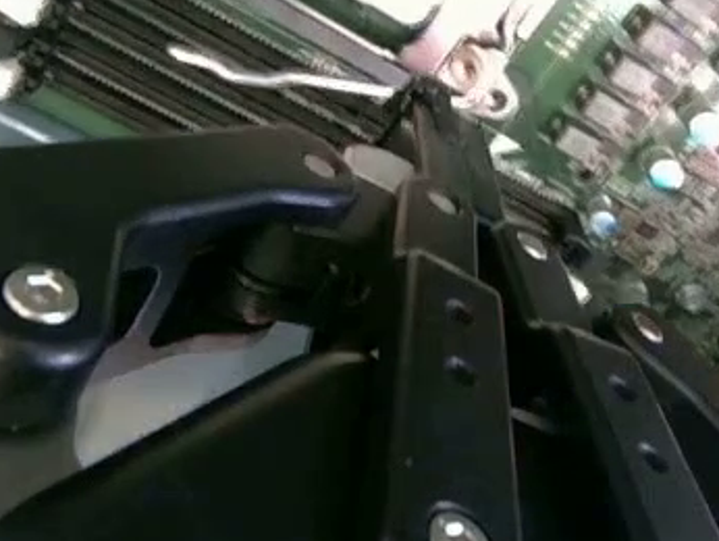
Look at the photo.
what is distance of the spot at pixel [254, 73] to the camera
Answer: 19.8 centimetres
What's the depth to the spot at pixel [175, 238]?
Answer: 9.6 centimetres
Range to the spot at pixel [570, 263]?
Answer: 21.0 centimetres
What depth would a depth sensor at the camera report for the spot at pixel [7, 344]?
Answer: 7.0 centimetres
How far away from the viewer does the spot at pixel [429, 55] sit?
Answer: 18.8 centimetres
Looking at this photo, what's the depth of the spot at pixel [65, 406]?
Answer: 7.7 centimetres
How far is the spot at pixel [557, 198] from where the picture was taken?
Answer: 21.7 centimetres
